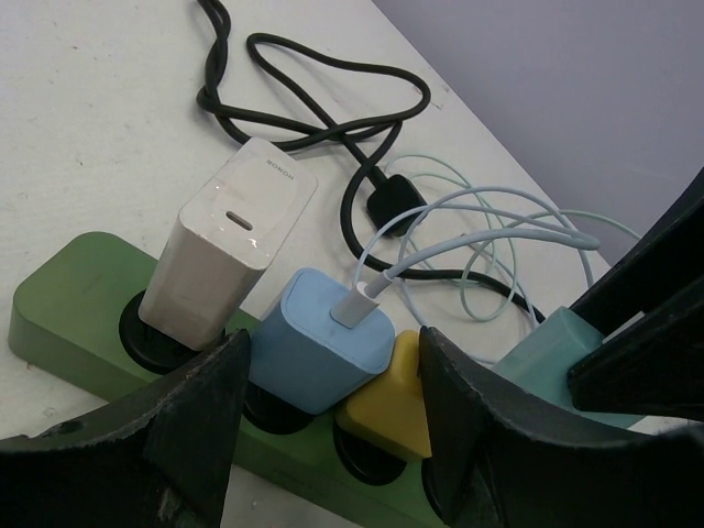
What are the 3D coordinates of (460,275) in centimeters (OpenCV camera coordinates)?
(7.5, 0.6, 31.6)

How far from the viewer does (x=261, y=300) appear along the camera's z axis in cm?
22.1

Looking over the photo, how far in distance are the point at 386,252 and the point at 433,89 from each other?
338 millimetres

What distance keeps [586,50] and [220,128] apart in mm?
493

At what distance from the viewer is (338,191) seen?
0.309 m

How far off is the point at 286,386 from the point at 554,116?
573 millimetres

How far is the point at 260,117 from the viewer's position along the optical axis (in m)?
0.268

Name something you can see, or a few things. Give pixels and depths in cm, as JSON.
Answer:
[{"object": "yellow plug", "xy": [391, 396], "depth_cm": 14.4}, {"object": "blue charger", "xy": [319, 341], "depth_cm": 13.4}, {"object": "white charger", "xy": [226, 257], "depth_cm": 11.9}, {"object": "strip", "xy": [78, 297], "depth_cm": 14.7}, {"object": "teal plug", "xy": [545, 352], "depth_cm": 14.2}]

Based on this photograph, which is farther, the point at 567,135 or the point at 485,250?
the point at 567,135

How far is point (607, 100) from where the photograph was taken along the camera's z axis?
1.766 feet

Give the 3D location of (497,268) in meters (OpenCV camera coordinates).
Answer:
(0.120, 0.001, 0.372)

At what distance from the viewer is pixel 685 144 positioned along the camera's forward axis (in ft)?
1.662

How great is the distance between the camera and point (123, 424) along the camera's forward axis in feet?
0.241

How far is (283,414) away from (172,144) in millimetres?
174

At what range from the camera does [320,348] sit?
0.135 m

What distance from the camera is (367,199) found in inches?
12.67

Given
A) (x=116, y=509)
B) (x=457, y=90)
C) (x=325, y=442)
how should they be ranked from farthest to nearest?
1. (x=457, y=90)
2. (x=325, y=442)
3. (x=116, y=509)

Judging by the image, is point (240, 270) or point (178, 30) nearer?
point (240, 270)
